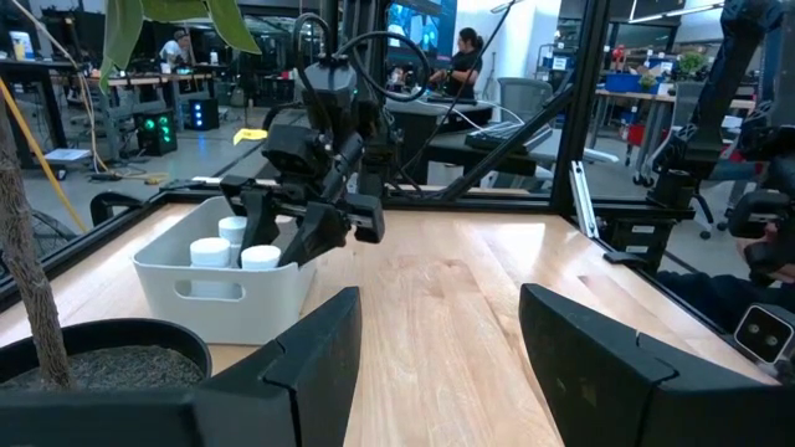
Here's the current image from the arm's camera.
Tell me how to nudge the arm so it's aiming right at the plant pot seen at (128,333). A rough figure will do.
Shift 181 mm to the left and 91 mm down.
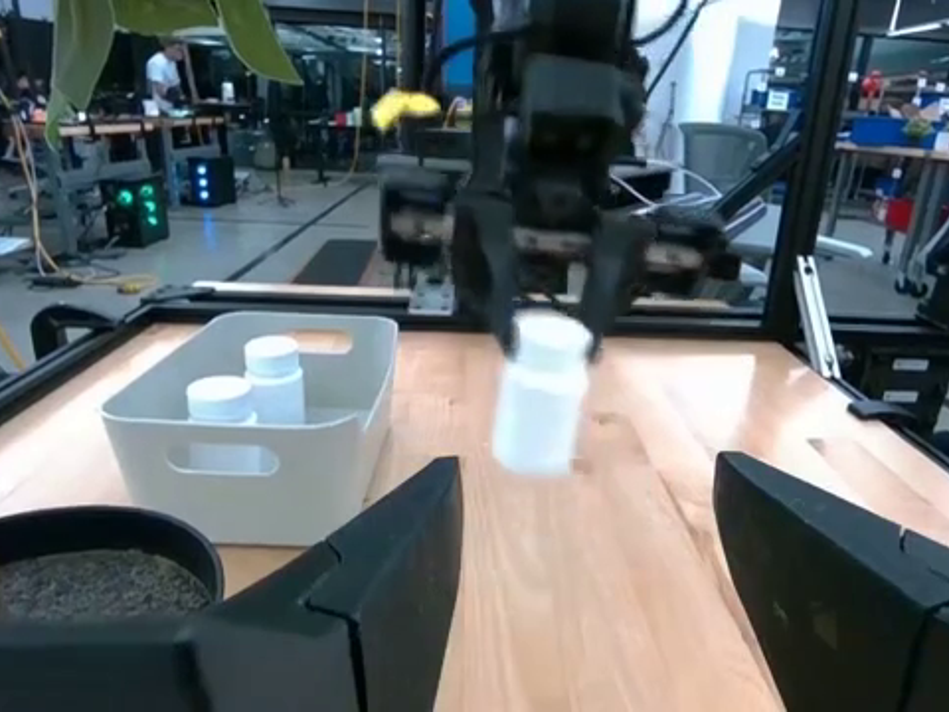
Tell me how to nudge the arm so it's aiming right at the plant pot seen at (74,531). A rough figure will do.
Shift 186 mm to the left and 90 mm down.
